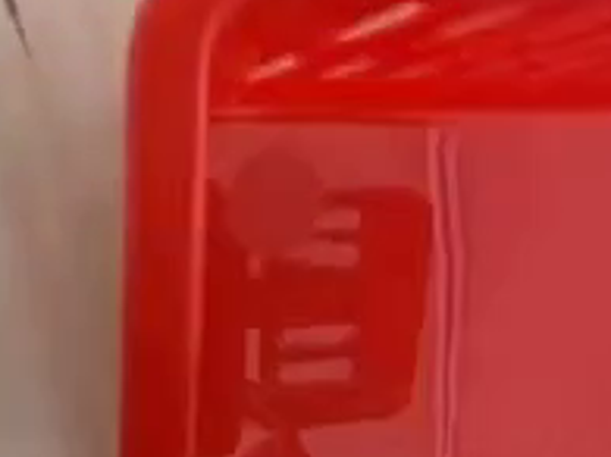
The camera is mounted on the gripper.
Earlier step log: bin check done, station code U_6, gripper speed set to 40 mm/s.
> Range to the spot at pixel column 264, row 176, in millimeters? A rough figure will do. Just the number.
112
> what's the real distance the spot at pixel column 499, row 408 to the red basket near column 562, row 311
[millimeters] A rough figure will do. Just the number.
13
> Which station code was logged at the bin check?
U_6
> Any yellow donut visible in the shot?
no, none visible
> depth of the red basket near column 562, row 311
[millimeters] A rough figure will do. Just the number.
127
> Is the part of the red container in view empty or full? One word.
empty
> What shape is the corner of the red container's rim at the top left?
rounded
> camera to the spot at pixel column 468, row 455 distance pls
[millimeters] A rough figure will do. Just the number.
127
